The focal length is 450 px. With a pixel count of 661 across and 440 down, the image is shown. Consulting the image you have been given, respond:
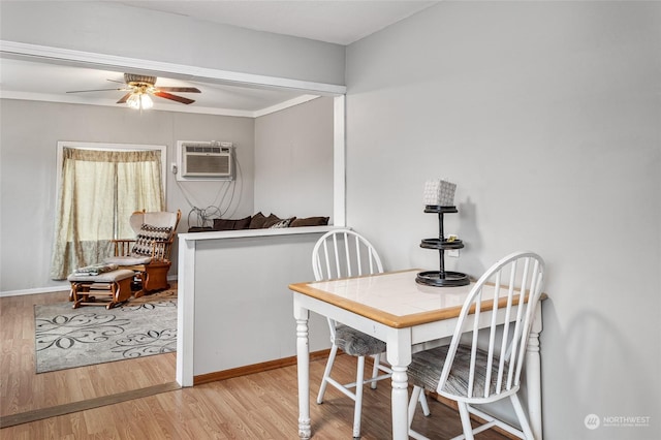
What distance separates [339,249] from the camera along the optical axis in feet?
11.6

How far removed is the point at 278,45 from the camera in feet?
10.8

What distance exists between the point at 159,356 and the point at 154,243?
2618 millimetres

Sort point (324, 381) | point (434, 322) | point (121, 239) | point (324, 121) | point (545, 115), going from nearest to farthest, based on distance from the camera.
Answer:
point (434, 322) → point (545, 115) → point (324, 381) → point (324, 121) → point (121, 239)

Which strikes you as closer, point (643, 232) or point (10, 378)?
point (643, 232)

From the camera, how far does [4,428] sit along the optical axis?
2439 millimetres

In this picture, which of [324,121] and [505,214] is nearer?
[505,214]

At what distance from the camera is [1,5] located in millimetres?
2451

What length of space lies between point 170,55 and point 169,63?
0.06m

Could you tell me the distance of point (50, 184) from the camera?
5809 millimetres

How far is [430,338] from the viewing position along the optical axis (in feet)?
5.96

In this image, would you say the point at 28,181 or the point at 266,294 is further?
the point at 28,181

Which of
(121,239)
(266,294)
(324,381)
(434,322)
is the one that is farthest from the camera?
(121,239)

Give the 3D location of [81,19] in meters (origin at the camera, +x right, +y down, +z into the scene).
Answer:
(-1.46, -1.18, 2.64)

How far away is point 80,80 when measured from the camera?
15.9 ft

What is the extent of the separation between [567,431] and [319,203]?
347cm

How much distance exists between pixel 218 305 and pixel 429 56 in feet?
7.11

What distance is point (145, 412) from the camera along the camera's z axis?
2631 millimetres

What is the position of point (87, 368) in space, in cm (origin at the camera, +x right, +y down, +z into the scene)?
(-180, 110, 334)

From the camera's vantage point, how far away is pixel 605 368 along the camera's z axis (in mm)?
1961

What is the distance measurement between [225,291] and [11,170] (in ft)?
13.8

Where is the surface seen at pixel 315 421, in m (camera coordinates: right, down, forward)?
(-0.08, 1.14, 2.53)

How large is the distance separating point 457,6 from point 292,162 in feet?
11.2
